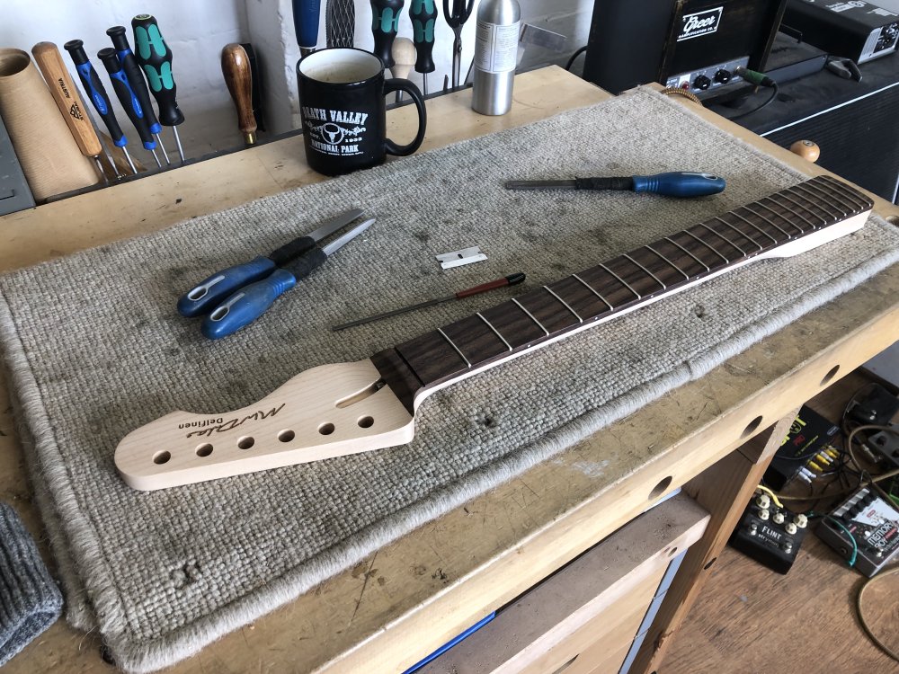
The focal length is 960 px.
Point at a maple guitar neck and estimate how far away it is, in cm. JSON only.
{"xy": [476, 343], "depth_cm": 69.9}
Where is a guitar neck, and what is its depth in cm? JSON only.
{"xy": [623, 284], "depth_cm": 75.2}
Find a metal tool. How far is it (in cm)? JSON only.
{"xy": [636, 184], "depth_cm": 87.4}
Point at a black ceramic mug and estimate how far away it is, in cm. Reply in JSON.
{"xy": [350, 110], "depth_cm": 85.8}
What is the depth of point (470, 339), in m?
0.70
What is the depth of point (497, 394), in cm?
69.1
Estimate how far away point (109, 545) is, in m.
0.60
